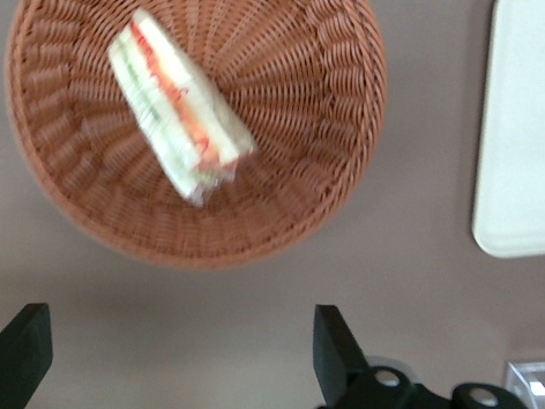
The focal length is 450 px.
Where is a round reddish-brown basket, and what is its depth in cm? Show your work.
Pixel: (31, 150)
Edges: (6, 77), (385, 77)
Size in the image = 385 - 6 = 379 px
Actual size ~ 28.5 cm
Distance from the camera = focal length * actual size / size in the image = 450 * 28.5 / 379 = 33.8 cm
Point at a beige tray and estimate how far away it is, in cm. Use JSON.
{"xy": [538, 114], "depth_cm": 39.5}
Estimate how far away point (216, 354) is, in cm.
49.6
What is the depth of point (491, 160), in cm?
41.0
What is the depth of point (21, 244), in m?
0.451
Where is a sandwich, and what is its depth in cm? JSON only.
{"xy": [179, 108], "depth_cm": 30.2}
